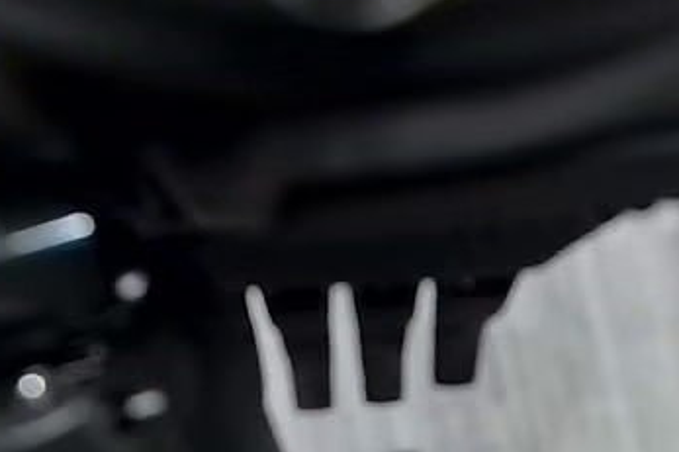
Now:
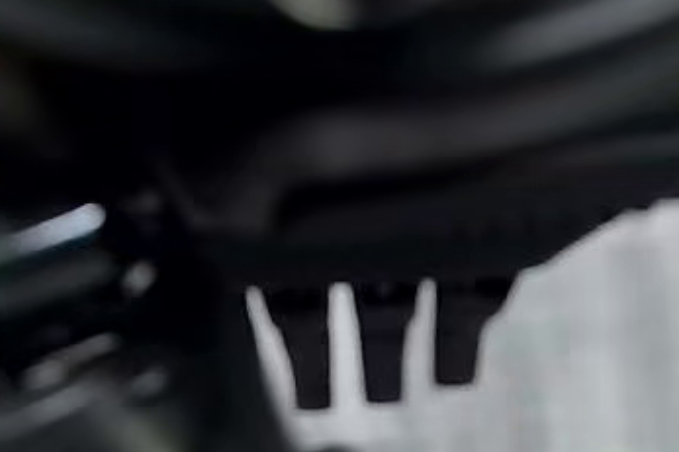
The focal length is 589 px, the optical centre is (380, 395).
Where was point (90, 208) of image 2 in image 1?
on the gripper
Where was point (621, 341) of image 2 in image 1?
[677, 328]
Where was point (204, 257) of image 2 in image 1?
on the gripper
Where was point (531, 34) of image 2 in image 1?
on the gripper
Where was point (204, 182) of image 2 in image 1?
on the gripper
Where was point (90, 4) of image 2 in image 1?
on the gripper
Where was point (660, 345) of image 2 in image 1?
out of view
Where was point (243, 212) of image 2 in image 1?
on the gripper
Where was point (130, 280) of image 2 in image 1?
on the gripper
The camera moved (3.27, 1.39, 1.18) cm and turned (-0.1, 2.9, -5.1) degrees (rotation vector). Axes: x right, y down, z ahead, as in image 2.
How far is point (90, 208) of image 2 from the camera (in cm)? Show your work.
Same point in image 1: it moves with the camera, so can't triangulate
Depth by eye ≈ 5.6 cm
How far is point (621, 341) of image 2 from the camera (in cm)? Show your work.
Same point in image 1: (677, 328)
Lens distortion: small
With the camera's turn undone = (677, 328) rotated by (0.1, -2.9, 5.1) degrees = (645, 353)
Disparity in x = 645 − 621 = 24 px
Pixels from centre = 645 − 380 = 265 px
Depth = (focal length × move right − pixels from centre × move ahead) / disparity = (589 × 3.27 − 265 × 1.18) / 24 = (1926.03 − 312.7) / 24 = 1613.33 / 24 = 67.2 cm
